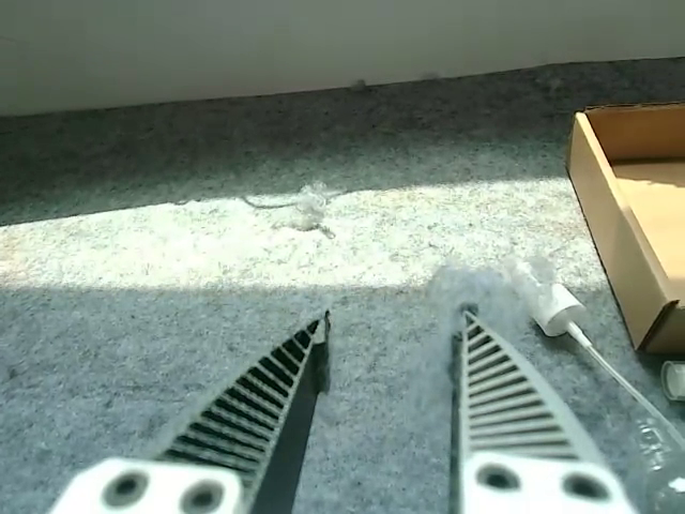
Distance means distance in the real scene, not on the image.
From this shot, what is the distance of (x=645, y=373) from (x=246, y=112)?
0.358 meters

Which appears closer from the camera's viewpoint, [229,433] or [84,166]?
[229,433]

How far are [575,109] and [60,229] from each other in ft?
1.318

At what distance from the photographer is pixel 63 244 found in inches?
13.74

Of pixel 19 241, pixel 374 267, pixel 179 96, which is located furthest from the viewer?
pixel 179 96

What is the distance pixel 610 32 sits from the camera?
0.395 meters

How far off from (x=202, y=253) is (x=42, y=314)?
10.5cm

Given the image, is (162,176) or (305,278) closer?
(305,278)

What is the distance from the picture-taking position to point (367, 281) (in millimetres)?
292

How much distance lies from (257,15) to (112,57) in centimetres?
14.1

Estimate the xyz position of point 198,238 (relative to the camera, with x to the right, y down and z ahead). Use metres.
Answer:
(-0.100, -0.013, 0.335)

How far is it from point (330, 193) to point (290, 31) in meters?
0.159

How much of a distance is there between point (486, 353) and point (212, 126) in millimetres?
373

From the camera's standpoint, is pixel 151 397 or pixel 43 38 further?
pixel 43 38

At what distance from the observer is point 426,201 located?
33.1cm

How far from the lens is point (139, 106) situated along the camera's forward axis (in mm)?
465

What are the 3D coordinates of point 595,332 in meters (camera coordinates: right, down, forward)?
(0.131, 0.039, 0.251)

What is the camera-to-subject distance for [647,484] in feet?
0.663

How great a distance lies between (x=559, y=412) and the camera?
0.090 m

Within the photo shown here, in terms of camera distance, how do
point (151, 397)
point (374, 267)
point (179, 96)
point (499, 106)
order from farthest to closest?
point (179, 96), point (499, 106), point (374, 267), point (151, 397)

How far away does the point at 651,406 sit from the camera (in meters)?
0.214

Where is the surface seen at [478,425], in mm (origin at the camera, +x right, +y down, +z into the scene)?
(25, 31, 90)

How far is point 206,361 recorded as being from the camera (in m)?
0.270
